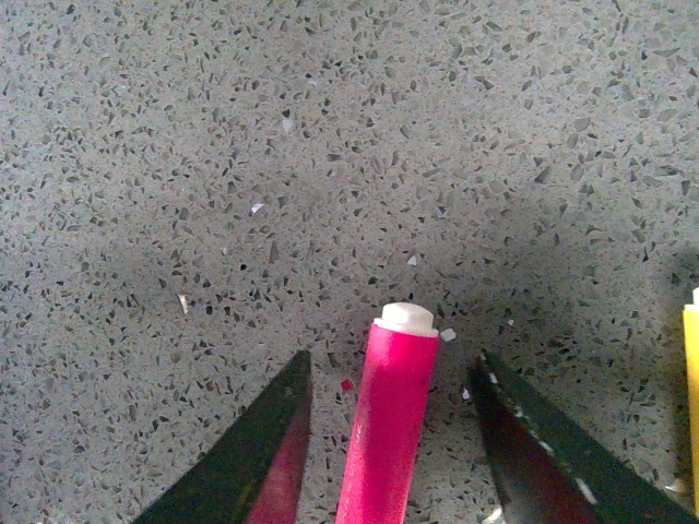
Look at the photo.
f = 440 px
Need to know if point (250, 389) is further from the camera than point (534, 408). yes
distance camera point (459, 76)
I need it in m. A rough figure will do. 0.11 meters
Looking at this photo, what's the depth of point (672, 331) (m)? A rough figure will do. 0.10 meters
